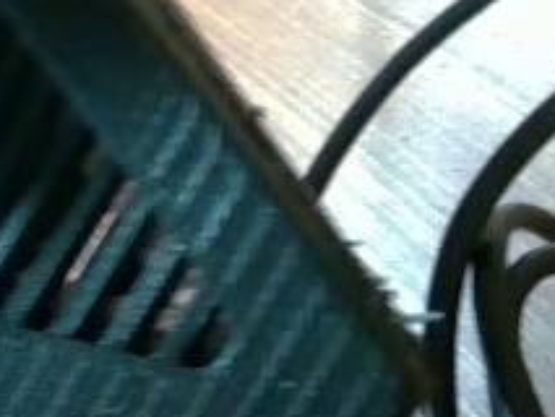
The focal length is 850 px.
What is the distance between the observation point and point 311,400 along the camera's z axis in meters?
0.070

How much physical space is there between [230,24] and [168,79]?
0.267 m

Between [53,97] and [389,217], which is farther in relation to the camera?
[389,217]

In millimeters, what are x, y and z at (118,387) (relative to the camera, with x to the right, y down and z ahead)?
(-14, 15, 73)

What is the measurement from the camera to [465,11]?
0.249m

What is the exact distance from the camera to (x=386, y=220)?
0.874ft

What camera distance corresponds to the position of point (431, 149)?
25.6 centimetres

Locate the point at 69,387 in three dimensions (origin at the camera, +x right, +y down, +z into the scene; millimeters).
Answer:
(-18, 16, 73)

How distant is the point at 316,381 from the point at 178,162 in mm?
22

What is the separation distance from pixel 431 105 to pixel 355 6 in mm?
49

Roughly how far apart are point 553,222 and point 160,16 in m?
0.170

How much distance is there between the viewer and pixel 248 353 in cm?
7.1

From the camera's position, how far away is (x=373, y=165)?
10.74 inches

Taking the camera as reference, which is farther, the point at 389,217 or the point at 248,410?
the point at 389,217

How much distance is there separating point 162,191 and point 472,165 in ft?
0.605

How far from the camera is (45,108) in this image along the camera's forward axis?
76 mm

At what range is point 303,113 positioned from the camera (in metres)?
0.299

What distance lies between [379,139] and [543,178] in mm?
60

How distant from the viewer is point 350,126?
27.8 centimetres

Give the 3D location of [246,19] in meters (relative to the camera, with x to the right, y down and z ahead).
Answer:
(-0.012, -0.073, 0.326)
